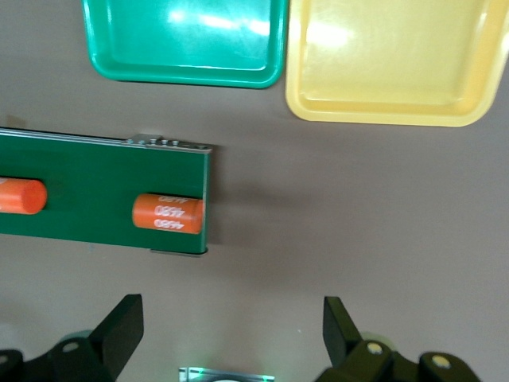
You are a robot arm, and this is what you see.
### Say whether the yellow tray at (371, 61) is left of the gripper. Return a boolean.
false

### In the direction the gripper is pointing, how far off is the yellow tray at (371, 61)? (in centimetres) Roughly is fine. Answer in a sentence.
The yellow tray at (371, 61) is 26 cm ahead.

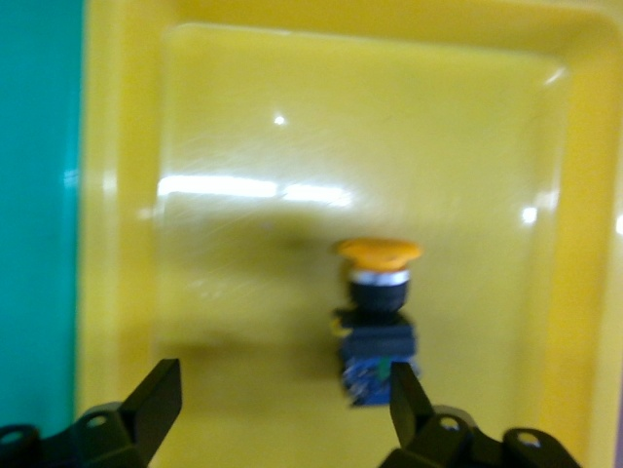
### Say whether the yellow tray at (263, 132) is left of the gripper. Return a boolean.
true

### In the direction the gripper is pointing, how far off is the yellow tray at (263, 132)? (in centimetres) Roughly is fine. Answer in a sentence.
The yellow tray at (263, 132) is 4 cm ahead.

